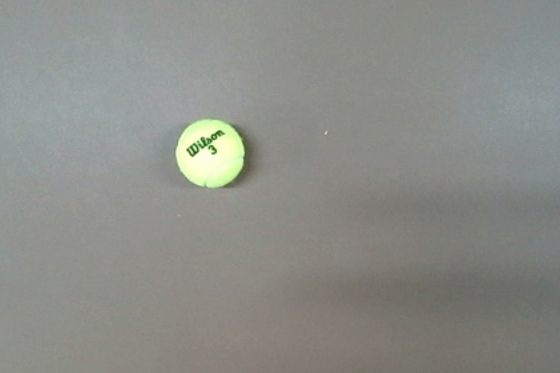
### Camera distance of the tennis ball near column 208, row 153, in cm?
Depth: 49.7 cm.

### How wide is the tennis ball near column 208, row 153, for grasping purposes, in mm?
Maybe 70 mm.

